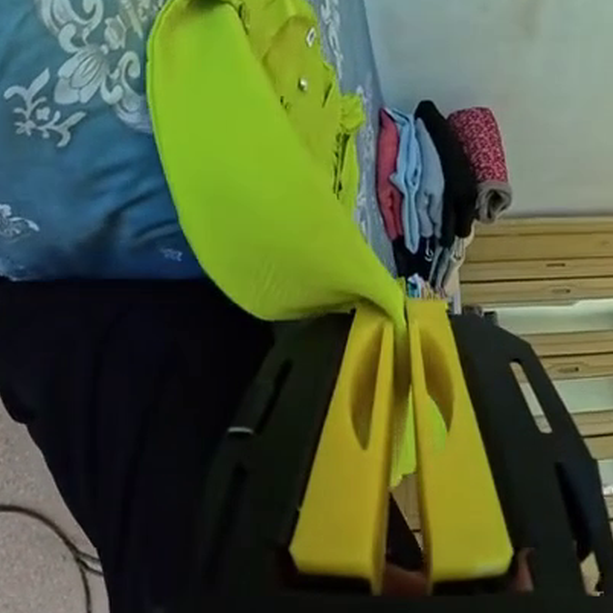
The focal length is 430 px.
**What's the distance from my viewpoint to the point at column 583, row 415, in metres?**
1.764 m from the camera.

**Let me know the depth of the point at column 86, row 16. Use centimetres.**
Close to 23.2 cm.

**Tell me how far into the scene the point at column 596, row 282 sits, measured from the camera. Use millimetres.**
Roughly 1898 mm from the viewpoint.

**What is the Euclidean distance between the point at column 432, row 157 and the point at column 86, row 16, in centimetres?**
Roughly 126.2 cm.

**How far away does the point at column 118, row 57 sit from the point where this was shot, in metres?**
Approximately 0.268 m.

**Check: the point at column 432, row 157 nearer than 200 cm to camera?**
yep

